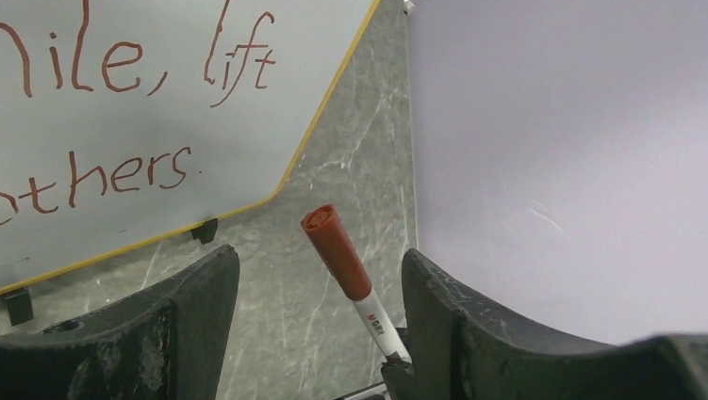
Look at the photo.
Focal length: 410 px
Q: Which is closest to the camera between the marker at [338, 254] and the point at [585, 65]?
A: marker at [338, 254]
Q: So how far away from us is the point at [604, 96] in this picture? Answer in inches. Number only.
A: 24.4
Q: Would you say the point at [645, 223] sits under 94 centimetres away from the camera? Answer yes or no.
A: Yes
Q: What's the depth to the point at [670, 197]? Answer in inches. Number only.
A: 21.9
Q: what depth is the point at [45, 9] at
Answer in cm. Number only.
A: 16.4
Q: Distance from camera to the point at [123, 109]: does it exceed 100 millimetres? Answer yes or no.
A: Yes
